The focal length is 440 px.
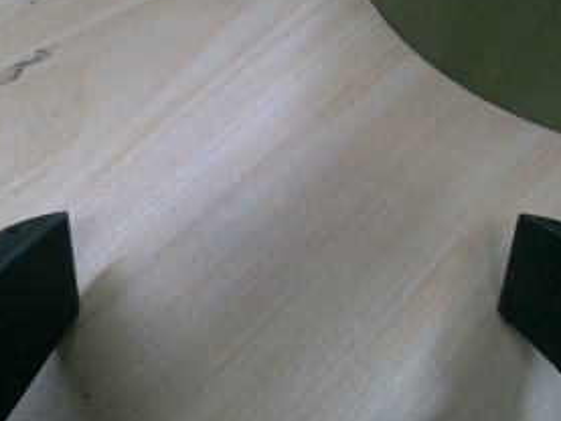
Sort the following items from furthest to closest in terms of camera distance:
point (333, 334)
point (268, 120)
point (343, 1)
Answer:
1. point (343, 1)
2. point (268, 120)
3. point (333, 334)

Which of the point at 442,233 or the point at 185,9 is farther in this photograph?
the point at 185,9

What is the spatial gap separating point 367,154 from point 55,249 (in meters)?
0.077

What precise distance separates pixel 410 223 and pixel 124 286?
68 mm

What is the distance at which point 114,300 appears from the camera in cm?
9.5

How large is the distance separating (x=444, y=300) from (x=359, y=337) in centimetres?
2.1

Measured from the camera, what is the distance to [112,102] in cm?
11.8

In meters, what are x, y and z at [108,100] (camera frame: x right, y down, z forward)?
(-0.048, -0.031, 0.118)

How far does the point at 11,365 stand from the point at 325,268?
0.064 meters

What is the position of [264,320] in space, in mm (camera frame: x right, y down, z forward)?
(-4, 24, 96)

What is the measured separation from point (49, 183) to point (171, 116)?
3.6 cm

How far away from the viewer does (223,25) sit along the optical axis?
0.132 meters

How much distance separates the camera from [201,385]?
3.53 inches

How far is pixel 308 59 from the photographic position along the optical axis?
0.128 meters

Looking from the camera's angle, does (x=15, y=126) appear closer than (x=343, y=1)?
Yes

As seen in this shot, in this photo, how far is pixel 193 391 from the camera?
0.292ft

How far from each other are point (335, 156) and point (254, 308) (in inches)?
1.75

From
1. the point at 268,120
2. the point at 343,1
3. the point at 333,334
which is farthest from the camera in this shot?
the point at 343,1

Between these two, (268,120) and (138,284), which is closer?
(138,284)

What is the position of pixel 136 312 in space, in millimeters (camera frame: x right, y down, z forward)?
(-31, 22, 95)

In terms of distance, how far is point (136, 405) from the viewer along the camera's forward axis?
0.285 feet

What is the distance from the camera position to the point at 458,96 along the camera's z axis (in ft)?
0.412

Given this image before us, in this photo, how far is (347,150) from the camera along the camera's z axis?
11.6cm
